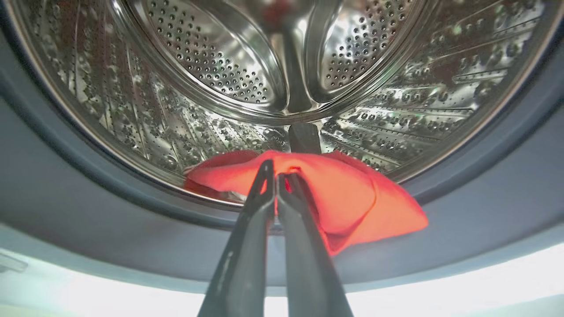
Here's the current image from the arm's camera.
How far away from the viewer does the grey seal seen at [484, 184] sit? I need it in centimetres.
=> 16.3 centimetres
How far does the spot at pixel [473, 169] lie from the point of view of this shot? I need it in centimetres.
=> 17.4 centimetres
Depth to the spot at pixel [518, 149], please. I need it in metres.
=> 0.144 metres
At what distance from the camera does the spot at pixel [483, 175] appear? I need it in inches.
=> 6.5 inches
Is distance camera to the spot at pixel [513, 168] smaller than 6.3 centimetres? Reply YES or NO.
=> NO
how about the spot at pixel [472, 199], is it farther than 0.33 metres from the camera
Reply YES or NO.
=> NO
